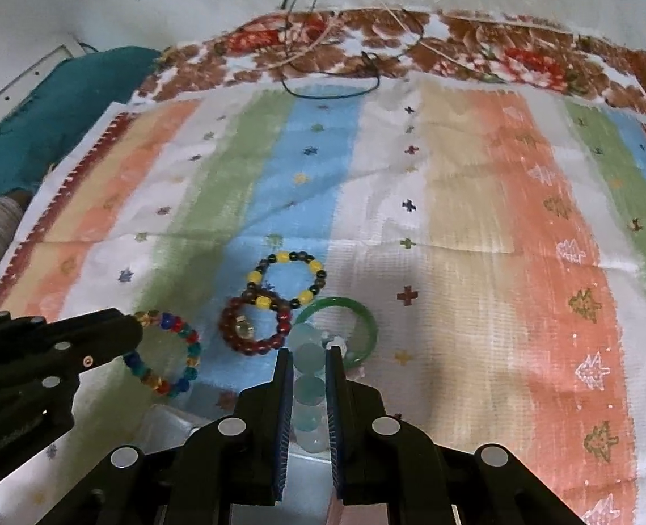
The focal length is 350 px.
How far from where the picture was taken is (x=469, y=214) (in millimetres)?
360

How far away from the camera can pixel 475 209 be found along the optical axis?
1.194 ft

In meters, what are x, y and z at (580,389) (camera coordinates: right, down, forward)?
(0.227, 0.107, 0.230)

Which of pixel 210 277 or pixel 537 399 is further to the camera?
pixel 210 277

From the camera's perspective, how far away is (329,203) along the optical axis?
15.58 inches

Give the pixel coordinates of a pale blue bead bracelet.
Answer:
(307, 389)

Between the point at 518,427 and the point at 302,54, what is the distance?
2.608 feet

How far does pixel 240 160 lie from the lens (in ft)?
1.594

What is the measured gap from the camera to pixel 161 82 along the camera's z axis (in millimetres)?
755

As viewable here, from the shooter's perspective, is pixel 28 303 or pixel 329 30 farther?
pixel 329 30

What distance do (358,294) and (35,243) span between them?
1.872 feet

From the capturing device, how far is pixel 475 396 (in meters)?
0.246

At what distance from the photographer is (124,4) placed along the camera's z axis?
0.736 m

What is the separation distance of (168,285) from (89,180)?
385mm

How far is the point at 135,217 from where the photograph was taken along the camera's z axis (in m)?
0.451

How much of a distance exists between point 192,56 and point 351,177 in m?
0.705

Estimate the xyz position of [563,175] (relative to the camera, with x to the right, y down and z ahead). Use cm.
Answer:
(33.1, -12.3, 38.7)

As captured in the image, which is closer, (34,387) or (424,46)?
(34,387)
